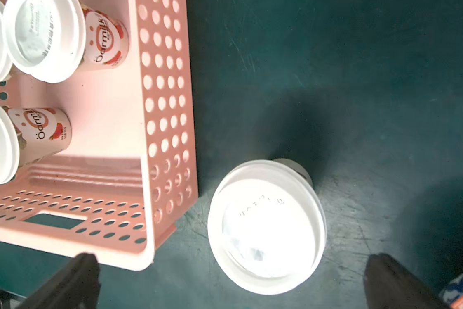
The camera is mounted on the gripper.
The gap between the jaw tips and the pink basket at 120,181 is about 23 cm.
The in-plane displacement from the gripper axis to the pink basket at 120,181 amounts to 11 cm left and 10 cm down.
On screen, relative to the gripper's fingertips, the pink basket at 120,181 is higher.
